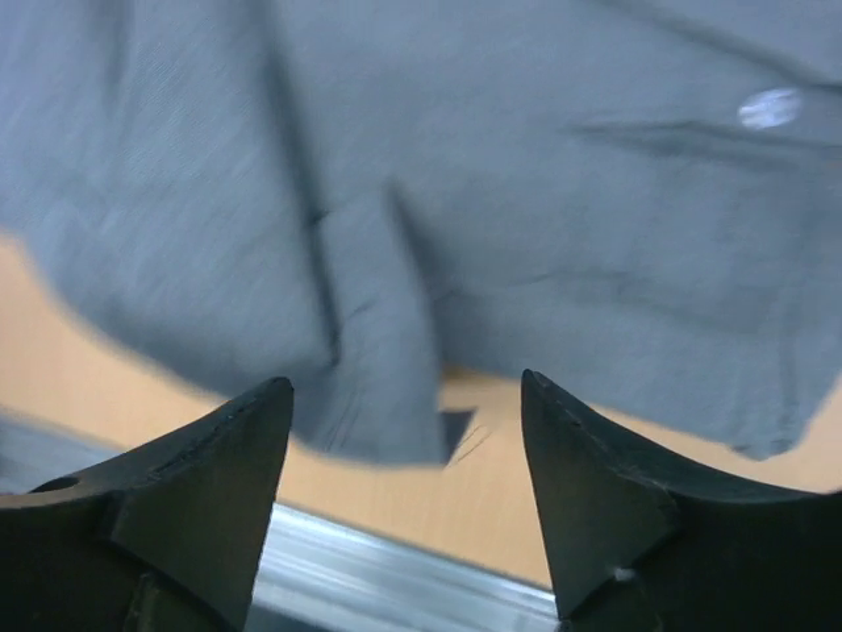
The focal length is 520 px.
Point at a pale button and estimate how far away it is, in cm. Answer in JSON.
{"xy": [770, 108], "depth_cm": 17.1}
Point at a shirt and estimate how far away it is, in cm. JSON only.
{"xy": [526, 199], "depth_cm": 20.3}
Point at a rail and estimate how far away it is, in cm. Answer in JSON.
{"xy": [396, 579], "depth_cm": 30.2}
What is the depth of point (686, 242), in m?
0.195
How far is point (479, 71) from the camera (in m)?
0.189
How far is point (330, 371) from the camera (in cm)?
24.3
